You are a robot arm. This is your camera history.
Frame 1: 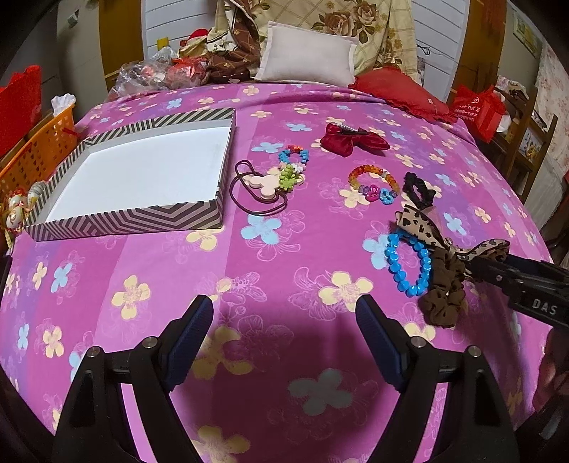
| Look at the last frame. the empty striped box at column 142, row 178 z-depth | 238mm |
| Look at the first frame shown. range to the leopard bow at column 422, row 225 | 184mm |
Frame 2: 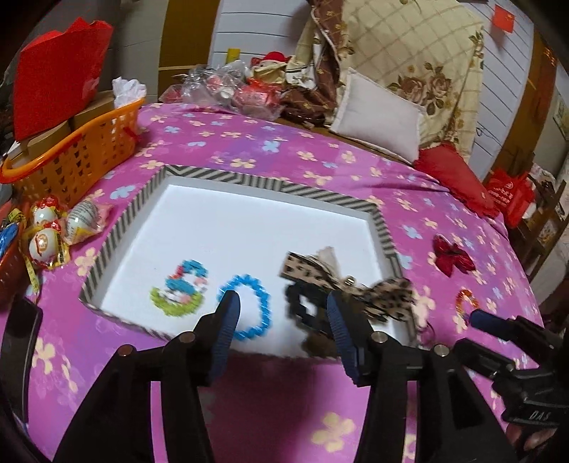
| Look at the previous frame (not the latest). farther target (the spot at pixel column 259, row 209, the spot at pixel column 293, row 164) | the spot at pixel column 293, row 164 |
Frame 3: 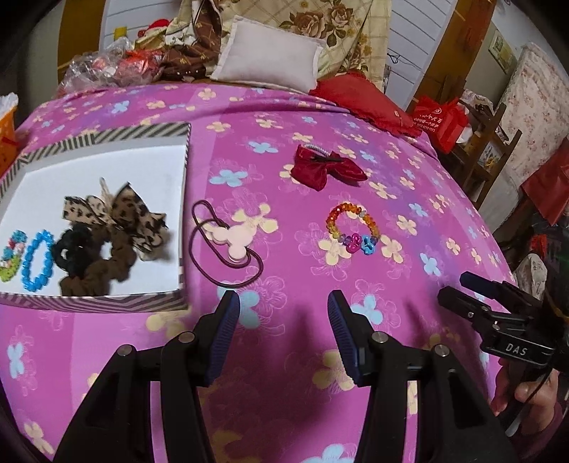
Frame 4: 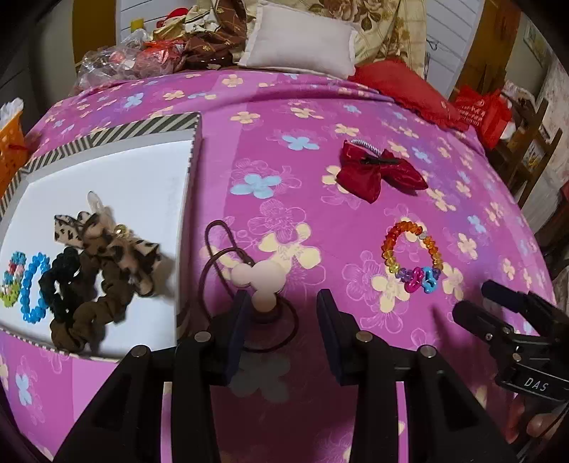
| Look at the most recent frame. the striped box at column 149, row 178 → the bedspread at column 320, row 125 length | 233mm |
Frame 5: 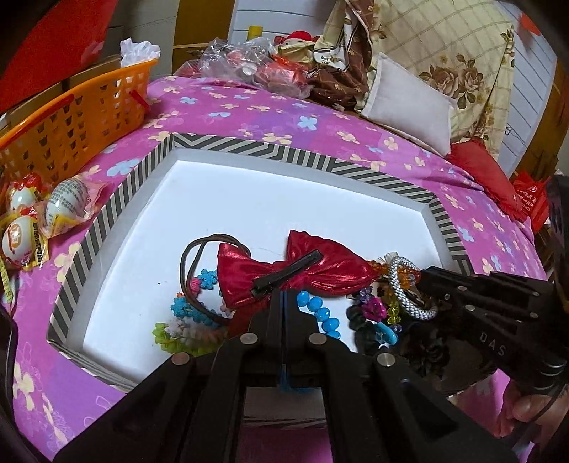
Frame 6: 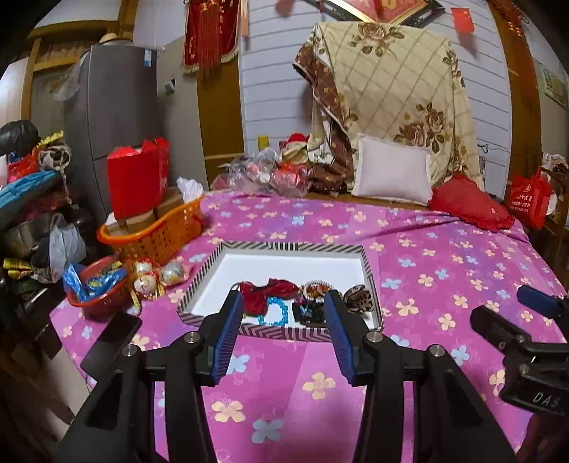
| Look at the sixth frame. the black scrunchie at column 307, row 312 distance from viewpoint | 323mm |
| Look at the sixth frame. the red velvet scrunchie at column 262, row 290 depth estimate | 373mm |
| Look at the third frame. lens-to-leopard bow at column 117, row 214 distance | 117mm |
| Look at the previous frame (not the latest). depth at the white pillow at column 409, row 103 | 609mm |
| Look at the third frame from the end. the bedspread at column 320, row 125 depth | 279mm |
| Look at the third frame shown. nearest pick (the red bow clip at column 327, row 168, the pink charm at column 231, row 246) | the pink charm |
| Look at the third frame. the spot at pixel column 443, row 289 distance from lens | 149mm |
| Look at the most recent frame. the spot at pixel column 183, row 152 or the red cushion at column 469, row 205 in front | the red cushion at column 469, row 205 |
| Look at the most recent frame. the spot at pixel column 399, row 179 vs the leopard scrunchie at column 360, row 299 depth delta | 566mm |
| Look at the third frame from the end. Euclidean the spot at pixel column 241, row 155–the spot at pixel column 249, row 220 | 86mm |
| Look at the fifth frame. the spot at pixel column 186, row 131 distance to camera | 282mm |
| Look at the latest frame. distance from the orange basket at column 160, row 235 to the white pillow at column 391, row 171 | 968mm |
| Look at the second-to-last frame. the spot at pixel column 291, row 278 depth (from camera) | 131mm |
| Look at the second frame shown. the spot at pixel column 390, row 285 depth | 185mm |
